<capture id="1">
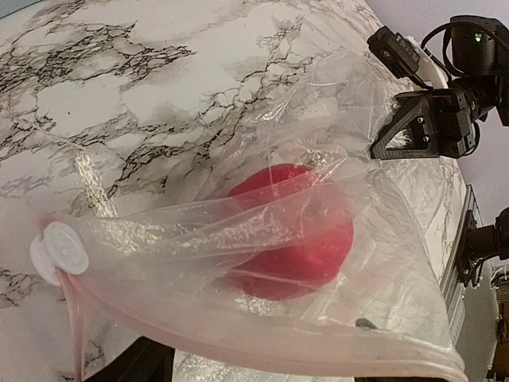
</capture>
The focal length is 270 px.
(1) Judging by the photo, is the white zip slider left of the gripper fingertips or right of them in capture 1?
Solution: Left.
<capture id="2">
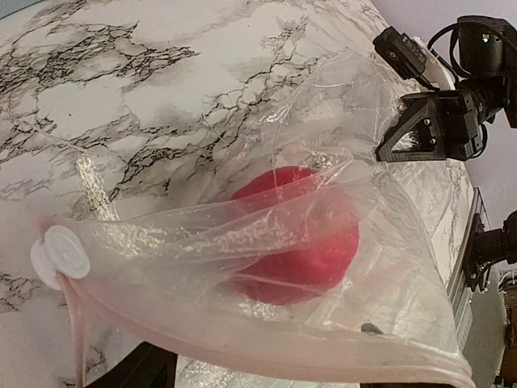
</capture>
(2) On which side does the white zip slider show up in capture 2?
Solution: Left.
